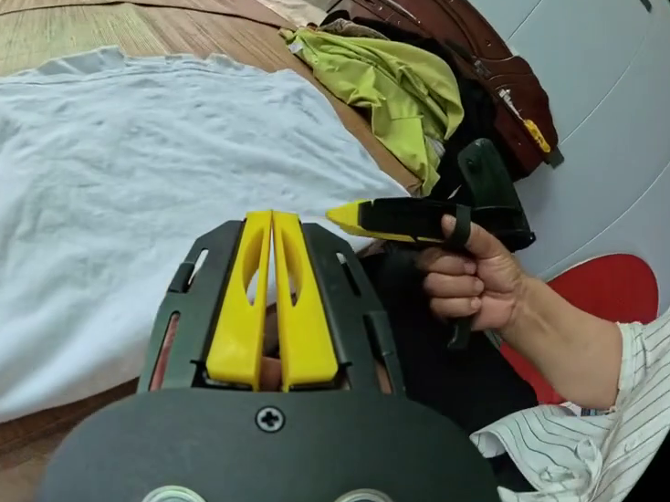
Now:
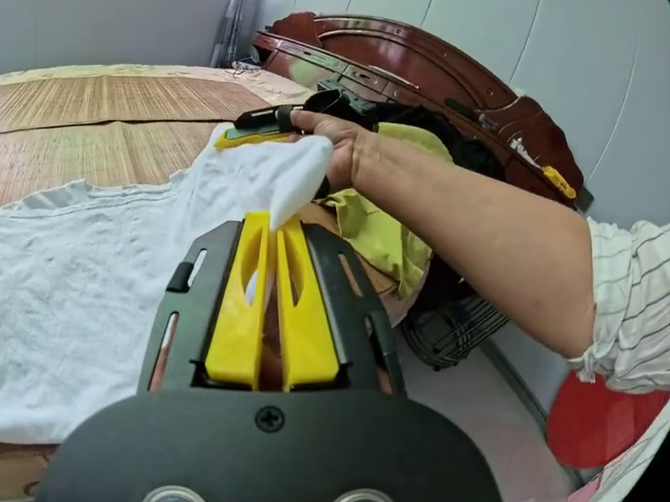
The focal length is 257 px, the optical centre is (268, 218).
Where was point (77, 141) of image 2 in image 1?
[86, 18]
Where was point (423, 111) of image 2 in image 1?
[433, 44]
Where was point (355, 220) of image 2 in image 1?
[384, 123]
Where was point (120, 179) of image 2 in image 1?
[154, 51]
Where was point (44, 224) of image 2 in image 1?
[75, 89]
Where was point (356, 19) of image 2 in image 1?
out of view
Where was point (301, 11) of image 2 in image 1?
out of view
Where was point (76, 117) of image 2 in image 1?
out of view
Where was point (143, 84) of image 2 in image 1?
out of view
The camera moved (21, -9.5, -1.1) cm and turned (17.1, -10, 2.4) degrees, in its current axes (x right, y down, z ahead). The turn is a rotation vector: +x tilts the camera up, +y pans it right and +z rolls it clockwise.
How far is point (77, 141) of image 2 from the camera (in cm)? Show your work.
Match in image 1: (86, 18)
Lens distortion: too large to triangulate
Depth by eye: about 66.3 cm
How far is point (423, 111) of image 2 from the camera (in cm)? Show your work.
Match in image 1: (433, 44)
Lens distortion: too large to triangulate
Depth by eye: about 88.6 cm
